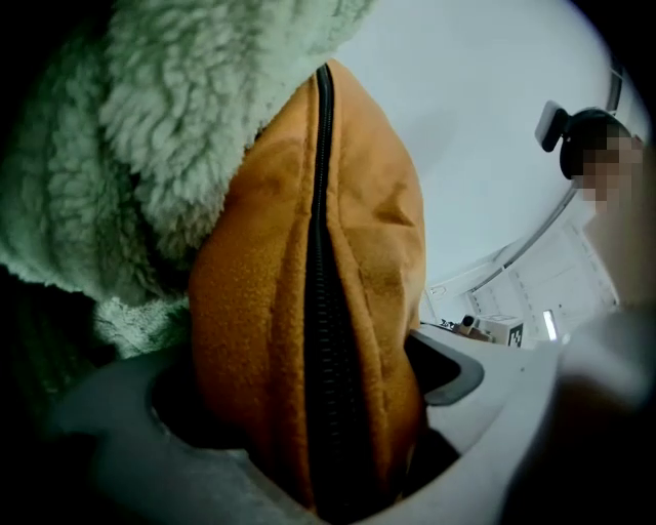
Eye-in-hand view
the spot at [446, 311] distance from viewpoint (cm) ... 429.0
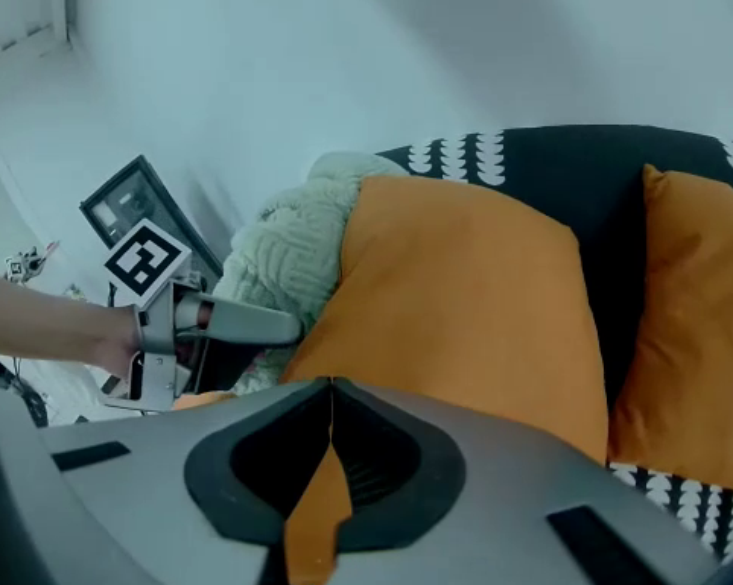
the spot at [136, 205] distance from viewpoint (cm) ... 65.8
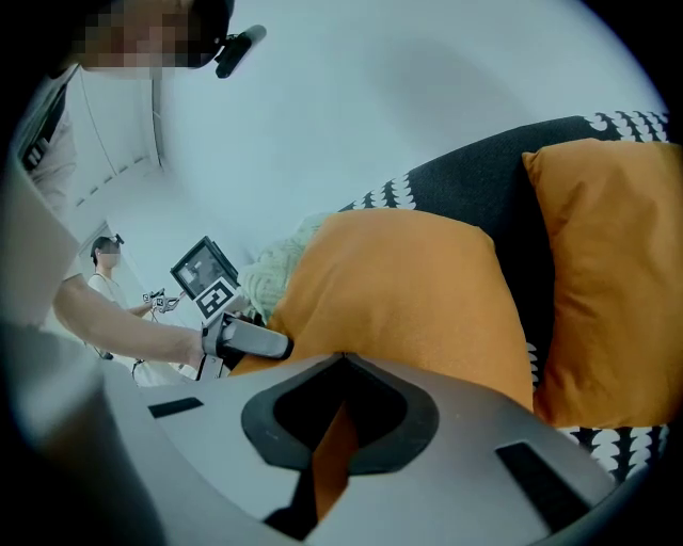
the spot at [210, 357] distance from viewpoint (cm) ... 16.5
